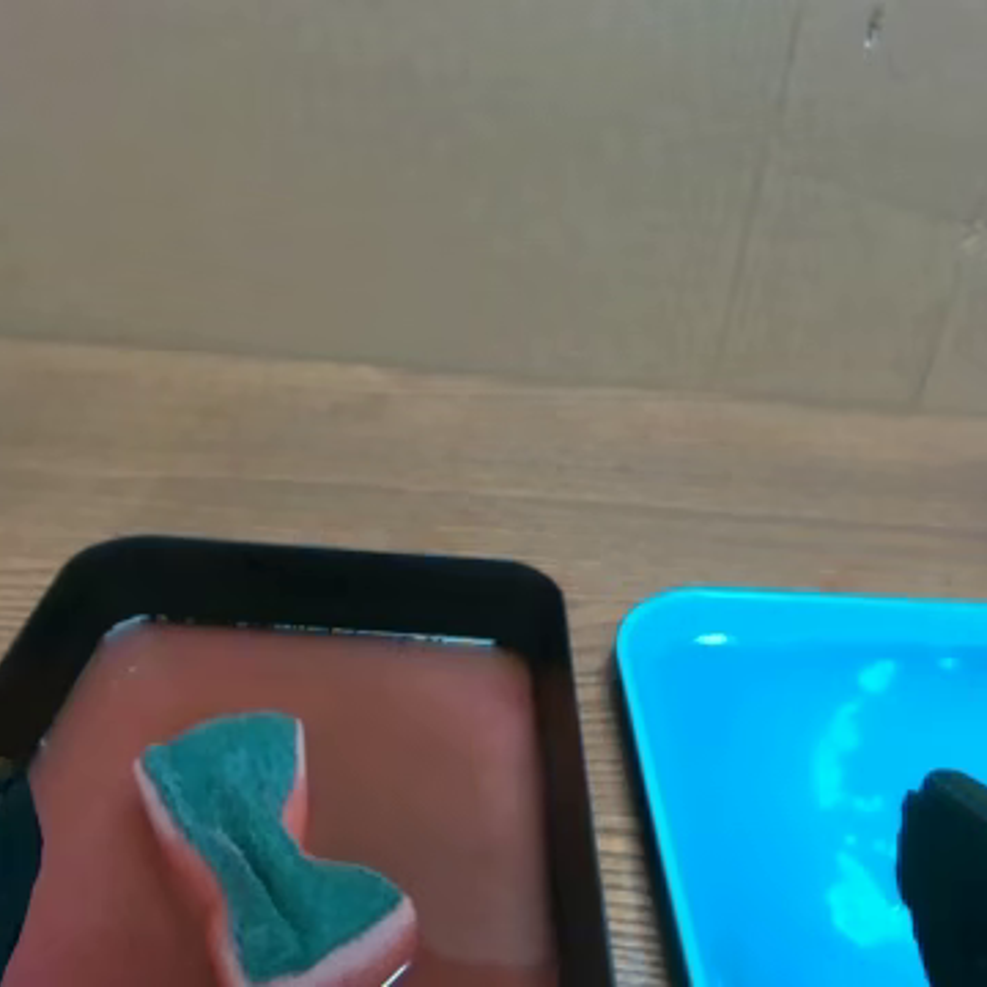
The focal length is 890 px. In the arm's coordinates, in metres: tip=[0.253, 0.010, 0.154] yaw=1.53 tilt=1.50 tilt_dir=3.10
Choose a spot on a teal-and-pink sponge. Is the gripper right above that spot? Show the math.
Teal-and-pink sponge: pixel (264, 840)
Where the gripper would land: below the image
Offset right in the image ~ -0.045 m
Offset up in the image ~ 0.099 m
Image right, in the arm's axes = (cos(yaw), sin(yaw)) = (cos(1.53), sin(1.53)) = (0.041, 0.999)
Image up, in the arm's axes = (-sin(yaw), cos(yaw)) = (-0.999, 0.041)
Move = offset right * image right + offset up * image up = -0.045 * (0.041, 0.999) + 0.099 * (-0.999, 0.041) = (-0.101, -0.041) m
Target = tip + move = (0.253, 0.010) + (-0.101, -0.041) = (0.152, -0.031) m
Distance to move = sqrt((-0.101)**2 + (-0.041)**2) = 0.109 m
Lined up (within 0.02 m)? 0.109 >= 0.02, so no
